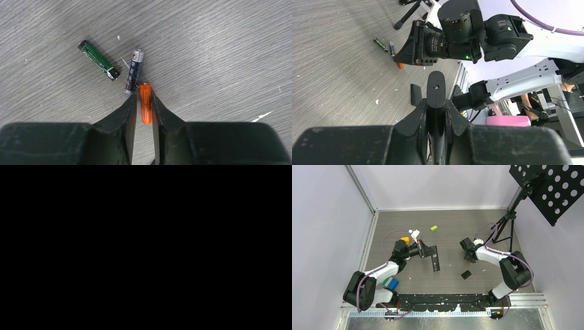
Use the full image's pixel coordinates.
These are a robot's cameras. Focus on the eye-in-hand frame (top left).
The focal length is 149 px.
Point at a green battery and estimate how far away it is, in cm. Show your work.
Pixel: (98, 60)
Endpoints: (80, 42), (116, 78)
Size in pixels = sqrt((116 - 80)^2 + (78 - 42)^2) = 51 px
Real size ≈ 4.2 cm
Depth = focal length * real size / size in pixels = 149 * 4.2 / 51 = 12.3 cm
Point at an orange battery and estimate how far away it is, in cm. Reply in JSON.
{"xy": [145, 106], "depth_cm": 14.8}
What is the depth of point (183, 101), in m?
0.152
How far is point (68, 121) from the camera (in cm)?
16.7
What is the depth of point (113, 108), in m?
0.158
